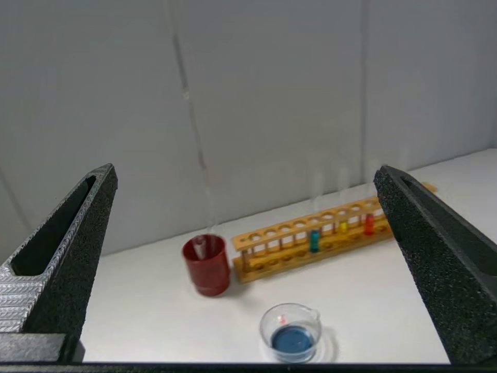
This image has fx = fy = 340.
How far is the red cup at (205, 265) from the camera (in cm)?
58.9
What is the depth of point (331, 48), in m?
0.692
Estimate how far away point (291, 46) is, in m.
0.675
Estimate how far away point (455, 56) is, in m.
0.753
